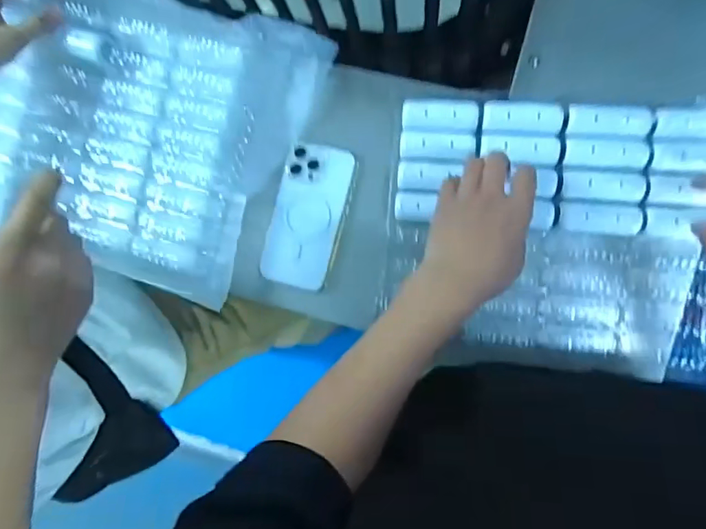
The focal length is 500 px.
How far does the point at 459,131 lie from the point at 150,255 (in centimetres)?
34.8

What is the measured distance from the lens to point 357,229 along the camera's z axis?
1.888ft

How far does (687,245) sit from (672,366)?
126mm

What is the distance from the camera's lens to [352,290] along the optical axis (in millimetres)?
581

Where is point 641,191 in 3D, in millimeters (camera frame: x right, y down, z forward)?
(284, -72, 500)

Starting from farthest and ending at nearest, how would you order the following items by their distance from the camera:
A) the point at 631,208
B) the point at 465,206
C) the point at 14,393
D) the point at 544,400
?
1. the point at 544,400
2. the point at 631,208
3. the point at 465,206
4. the point at 14,393

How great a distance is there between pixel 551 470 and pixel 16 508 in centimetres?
47.9

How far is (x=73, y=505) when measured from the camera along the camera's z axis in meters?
0.55

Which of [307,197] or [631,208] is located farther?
[307,197]

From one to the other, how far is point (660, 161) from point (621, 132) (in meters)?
0.05

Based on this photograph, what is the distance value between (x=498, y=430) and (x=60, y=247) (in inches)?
18.34

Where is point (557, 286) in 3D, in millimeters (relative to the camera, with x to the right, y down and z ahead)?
(219, 24, 541)

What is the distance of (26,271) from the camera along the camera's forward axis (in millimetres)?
326

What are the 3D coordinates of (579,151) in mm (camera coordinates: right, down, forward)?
(224, -113, 503)

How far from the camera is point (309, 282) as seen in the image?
0.58 metres

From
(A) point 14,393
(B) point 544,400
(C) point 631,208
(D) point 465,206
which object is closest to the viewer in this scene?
(A) point 14,393

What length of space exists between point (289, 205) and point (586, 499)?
438 mm

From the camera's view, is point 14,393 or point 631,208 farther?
point 631,208

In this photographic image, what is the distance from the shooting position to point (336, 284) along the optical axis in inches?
22.93

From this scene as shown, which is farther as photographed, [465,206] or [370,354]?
[465,206]

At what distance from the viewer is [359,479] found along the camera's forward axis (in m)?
0.35

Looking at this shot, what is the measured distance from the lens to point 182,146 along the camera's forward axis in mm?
554

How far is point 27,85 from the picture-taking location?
1.895 feet
